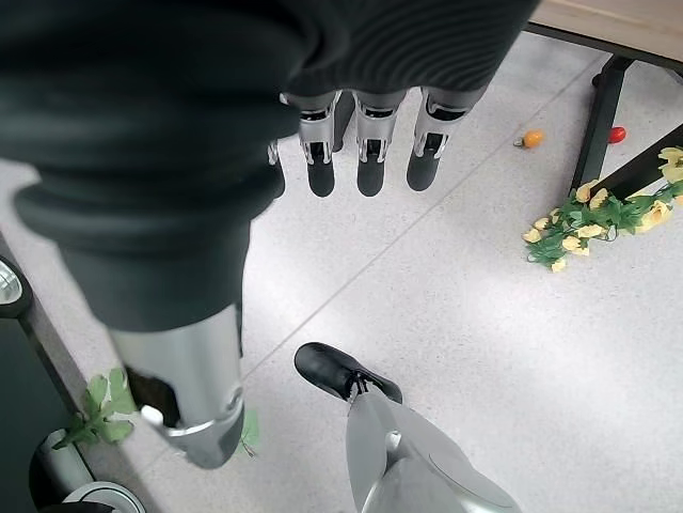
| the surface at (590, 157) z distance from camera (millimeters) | 571 |
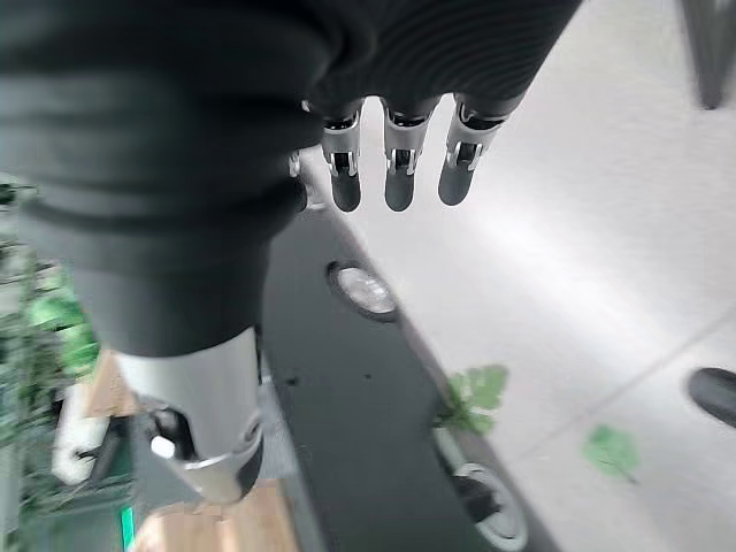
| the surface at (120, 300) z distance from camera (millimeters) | 61 |
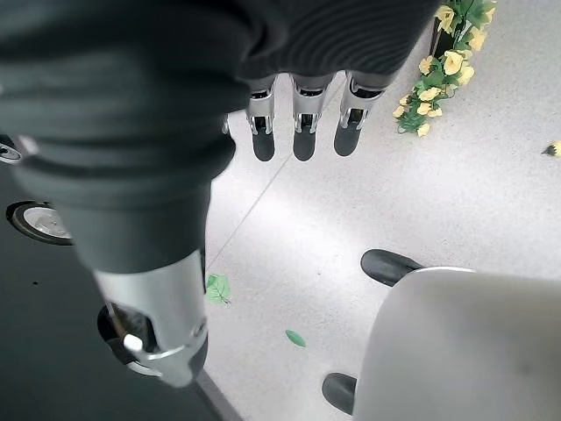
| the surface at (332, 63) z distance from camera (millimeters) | 86 |
